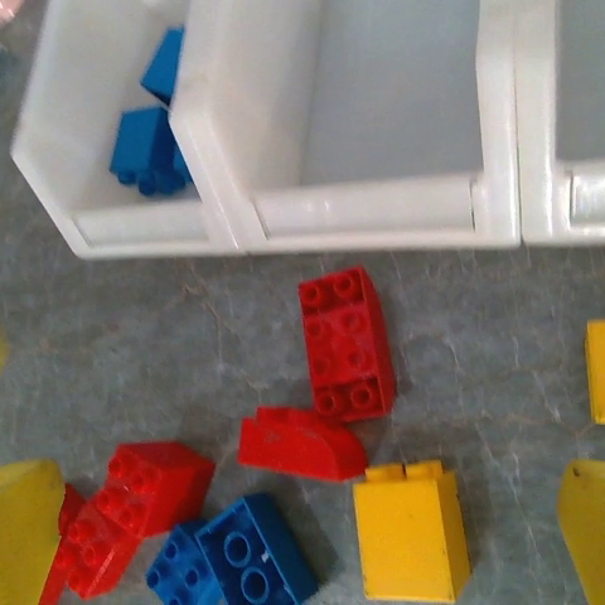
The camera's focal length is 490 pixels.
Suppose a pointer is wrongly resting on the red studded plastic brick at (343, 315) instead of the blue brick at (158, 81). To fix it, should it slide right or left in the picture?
Left

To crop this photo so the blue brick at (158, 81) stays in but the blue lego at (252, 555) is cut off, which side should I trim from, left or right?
Right

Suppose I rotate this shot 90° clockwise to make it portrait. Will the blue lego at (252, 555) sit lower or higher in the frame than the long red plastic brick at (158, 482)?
Lower

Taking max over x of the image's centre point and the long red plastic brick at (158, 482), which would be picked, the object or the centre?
The centre

